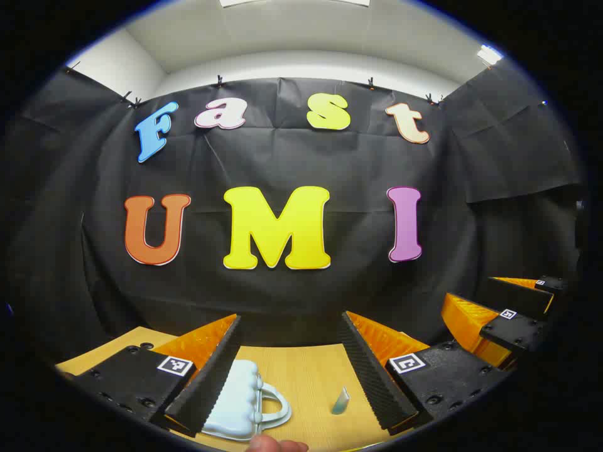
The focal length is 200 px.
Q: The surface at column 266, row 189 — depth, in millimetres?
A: 596 mm
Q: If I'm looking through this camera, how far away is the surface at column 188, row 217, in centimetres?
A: 57.0 cm
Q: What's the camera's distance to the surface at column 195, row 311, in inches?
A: 22.1 in
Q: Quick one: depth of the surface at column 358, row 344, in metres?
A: 0.089 m
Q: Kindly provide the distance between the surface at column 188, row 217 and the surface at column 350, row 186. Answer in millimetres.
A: 541 mm
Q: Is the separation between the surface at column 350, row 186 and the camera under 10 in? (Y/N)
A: N
